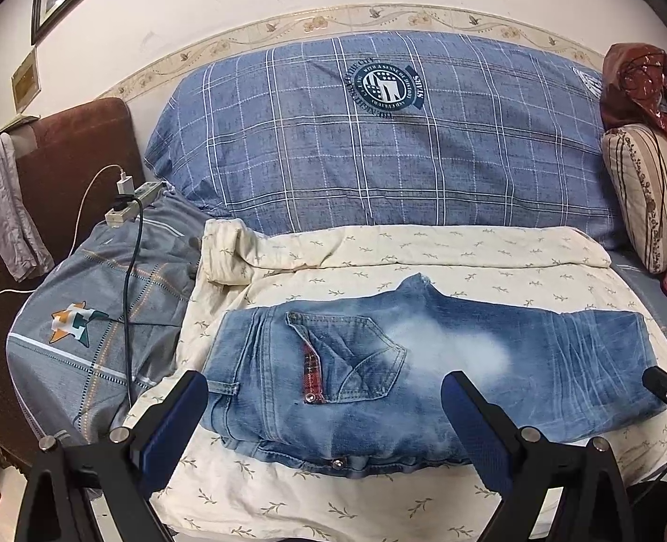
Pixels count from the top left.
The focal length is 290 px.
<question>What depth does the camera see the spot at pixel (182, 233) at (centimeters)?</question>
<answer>About 50.9 cm from the camera.</answer>
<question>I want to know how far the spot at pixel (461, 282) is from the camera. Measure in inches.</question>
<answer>Around 16.5 in.</answer>
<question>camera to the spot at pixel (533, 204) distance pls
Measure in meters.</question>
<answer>Estimated at 0.502 m.</answer>
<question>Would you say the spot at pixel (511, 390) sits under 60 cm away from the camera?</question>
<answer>Yes.</answer>
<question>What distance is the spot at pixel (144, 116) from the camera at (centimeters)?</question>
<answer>Estimated at 77.8 cm.</answer>
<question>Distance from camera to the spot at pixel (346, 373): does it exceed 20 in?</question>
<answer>No.</answer>
